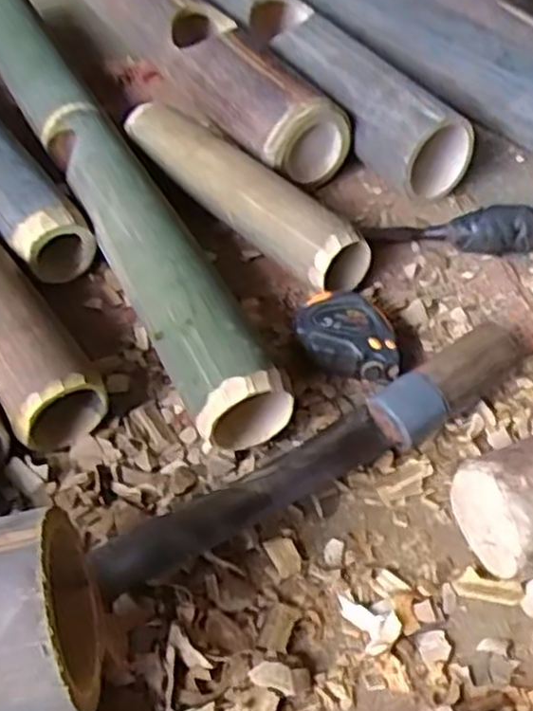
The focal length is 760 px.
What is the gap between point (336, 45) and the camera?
663mm

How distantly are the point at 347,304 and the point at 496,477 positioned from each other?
17.3 centimetres

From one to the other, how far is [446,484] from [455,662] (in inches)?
4.36

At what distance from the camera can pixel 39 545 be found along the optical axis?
28.0 centimetres

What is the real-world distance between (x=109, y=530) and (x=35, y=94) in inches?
16.05

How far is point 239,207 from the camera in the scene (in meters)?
0.568

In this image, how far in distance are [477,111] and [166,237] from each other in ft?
1.158

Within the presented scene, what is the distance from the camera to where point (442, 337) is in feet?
1.765

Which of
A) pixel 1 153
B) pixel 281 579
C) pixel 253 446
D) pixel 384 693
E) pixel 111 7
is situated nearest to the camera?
pixel 384 693

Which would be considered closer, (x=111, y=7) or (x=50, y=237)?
(x=50, y=237)

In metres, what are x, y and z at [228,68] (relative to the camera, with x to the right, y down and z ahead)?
(-0.031, -0.239, 0.643)

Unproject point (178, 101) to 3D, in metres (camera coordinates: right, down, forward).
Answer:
(-0.081, -0.236, 0.719)

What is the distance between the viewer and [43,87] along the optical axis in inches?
25.95

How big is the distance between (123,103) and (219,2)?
138 millimetres

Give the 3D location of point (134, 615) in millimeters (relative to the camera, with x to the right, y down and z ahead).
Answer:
(-71, 140, 409)

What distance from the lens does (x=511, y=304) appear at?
0.563m

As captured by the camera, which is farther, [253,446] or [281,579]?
[253,446]

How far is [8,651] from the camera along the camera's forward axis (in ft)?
0.863

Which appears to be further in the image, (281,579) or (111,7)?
(111,7)

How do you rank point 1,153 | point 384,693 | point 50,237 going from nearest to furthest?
point 384,693 → point 50,237 → point 1,153

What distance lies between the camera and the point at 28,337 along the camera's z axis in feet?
1.535

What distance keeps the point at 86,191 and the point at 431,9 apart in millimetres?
410

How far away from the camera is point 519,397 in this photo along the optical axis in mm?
509
